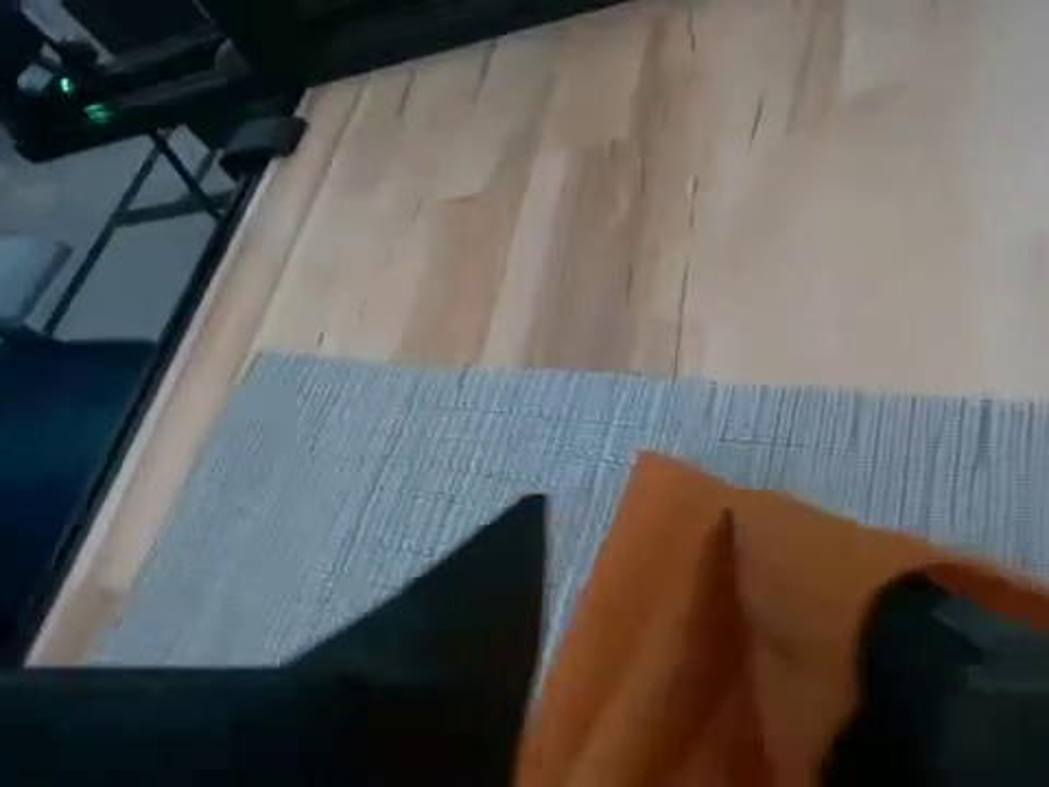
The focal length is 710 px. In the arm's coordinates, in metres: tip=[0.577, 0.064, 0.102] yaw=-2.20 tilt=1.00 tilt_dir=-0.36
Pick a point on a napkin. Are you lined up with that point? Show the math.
Napkin: at (720, 573)
Spot straight below the gripper: (764, 660)
Error right in the picture ≈ -0.005 m
Error up in the picture ≈ 0.017 m
Picture right, in the arm's axes = (cos(yaw), sin(yaw)) = (cos(-2.20), sin(-2.20)) = (-0.589, -0.808)
Picture up, in the arm's axes = (-sin(yaw), cos(yaw)) = (0.808, -0.589)
Move = error right × picture right + error up × picture up = -0.005 × (-0.589, -0.808) + 0.017 × (0.808, -0.589) = (0.017, -0.006) m
Target = tip + move = (0.577, 0.064) + (0.017, -0.006) = (0.594, 0.058) m
Length of the move = √(0.017² + (-0.006)²) = 0.018 m
Lined up (within 0.02 m)? 0.018 < 0.02, so yes
